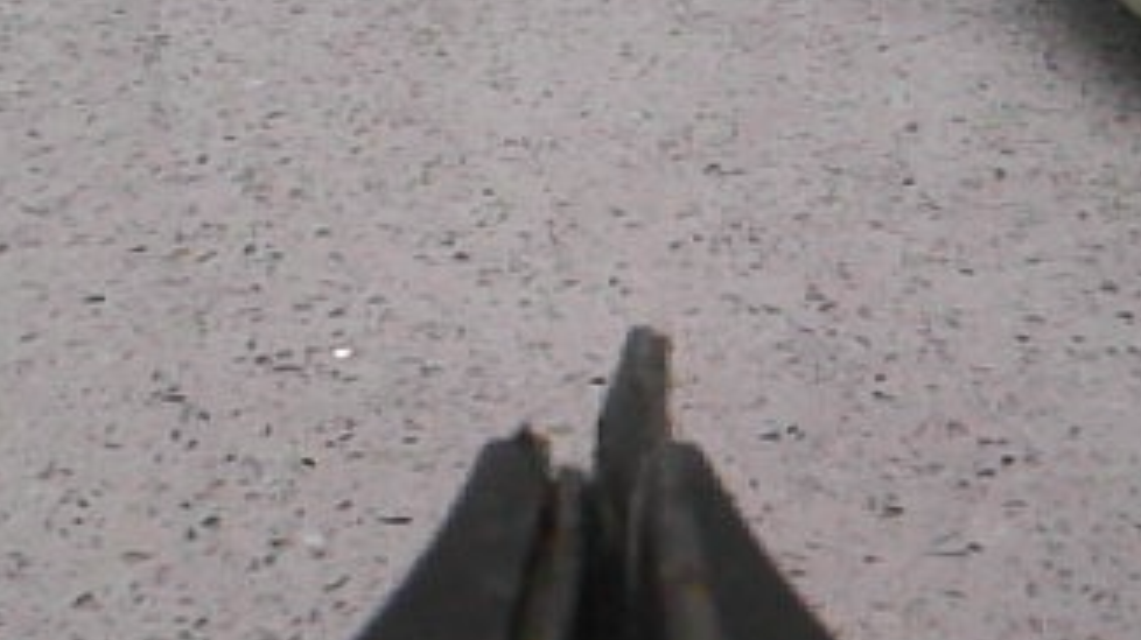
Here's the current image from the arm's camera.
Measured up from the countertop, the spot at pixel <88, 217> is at 0 mm.
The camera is 145 mm above the countertop.
